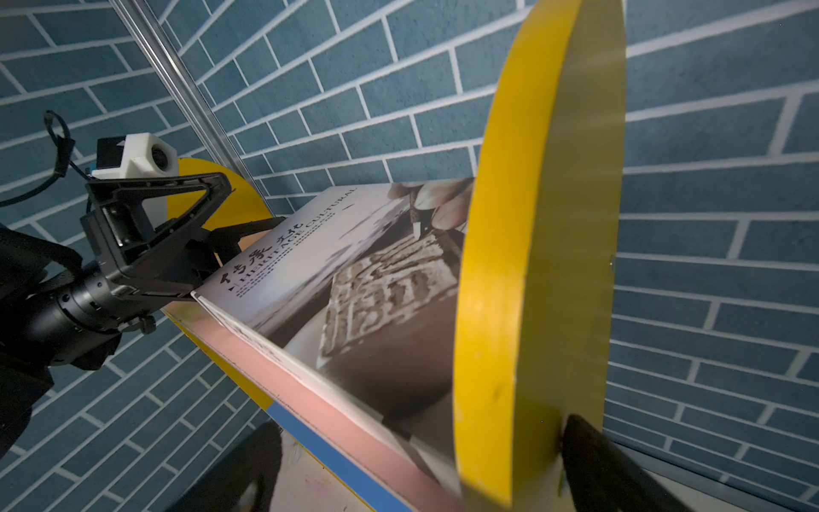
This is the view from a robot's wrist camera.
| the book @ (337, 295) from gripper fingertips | 94 mm |
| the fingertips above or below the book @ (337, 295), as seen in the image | below |
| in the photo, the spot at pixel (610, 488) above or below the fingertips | below |
